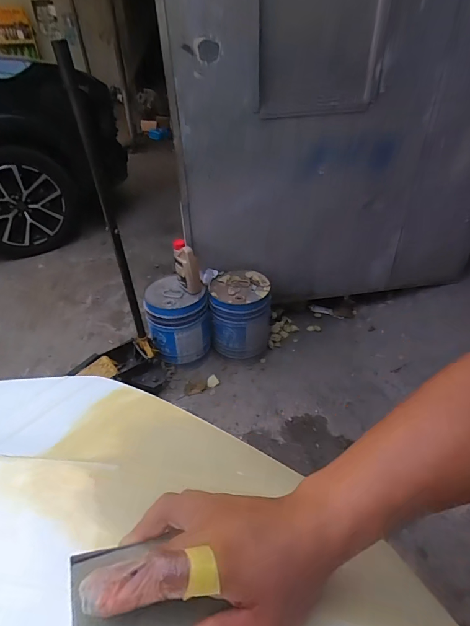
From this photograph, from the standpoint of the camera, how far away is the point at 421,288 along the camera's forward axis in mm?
2002

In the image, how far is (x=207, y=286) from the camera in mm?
1552

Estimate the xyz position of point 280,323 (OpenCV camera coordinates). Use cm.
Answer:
(22.8, 5.1, 184.7)

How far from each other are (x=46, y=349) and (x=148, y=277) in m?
0.693

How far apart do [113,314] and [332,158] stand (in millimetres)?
1291

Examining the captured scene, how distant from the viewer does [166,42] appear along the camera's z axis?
107.3 centimetres

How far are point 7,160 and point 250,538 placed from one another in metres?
2.653

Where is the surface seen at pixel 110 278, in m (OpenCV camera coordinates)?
(-0.745, -0.206, 2.212)

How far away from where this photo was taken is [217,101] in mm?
1229

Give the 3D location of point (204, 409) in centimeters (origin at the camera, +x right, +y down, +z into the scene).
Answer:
(-12.6, 39.9, 151.8)

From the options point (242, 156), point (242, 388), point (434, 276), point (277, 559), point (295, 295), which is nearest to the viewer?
point (277, 559)

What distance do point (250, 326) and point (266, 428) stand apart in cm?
40.5

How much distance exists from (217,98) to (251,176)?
0.340 metres

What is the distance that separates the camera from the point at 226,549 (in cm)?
22.2

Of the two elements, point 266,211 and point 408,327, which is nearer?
point 266,211

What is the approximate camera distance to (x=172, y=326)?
4.872ft

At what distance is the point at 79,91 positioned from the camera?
2256 mm

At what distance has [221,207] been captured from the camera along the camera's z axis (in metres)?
1.582

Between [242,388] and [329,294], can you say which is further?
[329,294]

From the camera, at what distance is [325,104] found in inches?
51.61

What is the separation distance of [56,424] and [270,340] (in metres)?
1.405

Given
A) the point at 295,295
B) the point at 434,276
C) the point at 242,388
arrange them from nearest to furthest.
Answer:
the point at 242,388 < the point at 295,295 < the point at 434,276

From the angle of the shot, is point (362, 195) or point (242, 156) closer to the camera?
point (242, 156)
